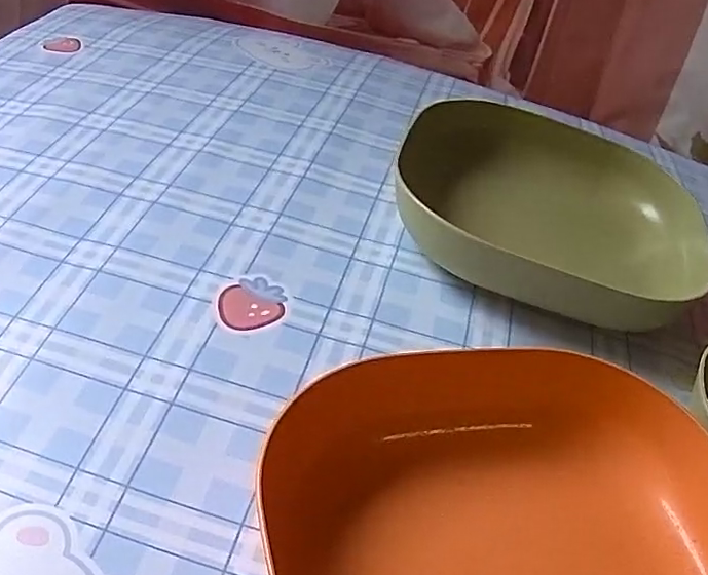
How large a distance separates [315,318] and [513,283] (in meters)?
0.072

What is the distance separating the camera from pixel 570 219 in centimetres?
35.8

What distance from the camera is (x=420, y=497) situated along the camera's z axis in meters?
0.209

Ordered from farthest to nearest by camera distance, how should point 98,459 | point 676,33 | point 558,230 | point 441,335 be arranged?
point 676,33, point 558,230, point 441,335, point 98,459

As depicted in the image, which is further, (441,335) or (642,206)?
(642,206)

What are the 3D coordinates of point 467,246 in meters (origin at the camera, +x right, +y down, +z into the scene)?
(0.040, -0.015, 0.274)

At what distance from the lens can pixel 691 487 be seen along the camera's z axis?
0.207 m

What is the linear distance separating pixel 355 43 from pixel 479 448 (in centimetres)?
45.1

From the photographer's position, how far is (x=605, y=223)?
0.361 meters

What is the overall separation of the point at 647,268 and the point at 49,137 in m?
0.281

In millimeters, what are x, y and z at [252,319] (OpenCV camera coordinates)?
(-35, 11, 266)

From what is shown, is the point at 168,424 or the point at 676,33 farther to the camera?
the point at 676,33

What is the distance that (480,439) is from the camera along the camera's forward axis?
0.745 feet

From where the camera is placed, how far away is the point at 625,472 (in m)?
0.223

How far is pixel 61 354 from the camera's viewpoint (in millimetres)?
237

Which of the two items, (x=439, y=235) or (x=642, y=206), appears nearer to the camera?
(x=439, y=235)

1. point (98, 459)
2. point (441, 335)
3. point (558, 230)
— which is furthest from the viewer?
point (558, 230)

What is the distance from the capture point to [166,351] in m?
0.246

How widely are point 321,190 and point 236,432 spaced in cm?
14.6

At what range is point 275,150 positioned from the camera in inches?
14.29

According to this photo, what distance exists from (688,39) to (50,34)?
1.467 feet

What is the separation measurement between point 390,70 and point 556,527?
0.346m

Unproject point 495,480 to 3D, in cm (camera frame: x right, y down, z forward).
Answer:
(4.1, 5.5, 21.8)
